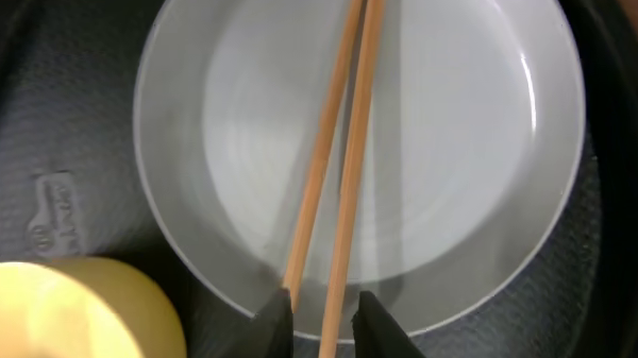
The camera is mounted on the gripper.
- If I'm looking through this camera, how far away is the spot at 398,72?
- 15.7 cm
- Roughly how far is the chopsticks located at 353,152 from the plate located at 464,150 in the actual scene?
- 5.0 cm
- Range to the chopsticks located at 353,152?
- 15.7 cm
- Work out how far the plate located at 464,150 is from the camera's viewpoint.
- 15.6 cm
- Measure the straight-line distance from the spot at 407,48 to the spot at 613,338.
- 15.5 cm
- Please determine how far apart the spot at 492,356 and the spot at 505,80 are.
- 13.0 cm
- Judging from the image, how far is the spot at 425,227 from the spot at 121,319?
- 13.7 cm
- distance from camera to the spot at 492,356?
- 16.5 cm
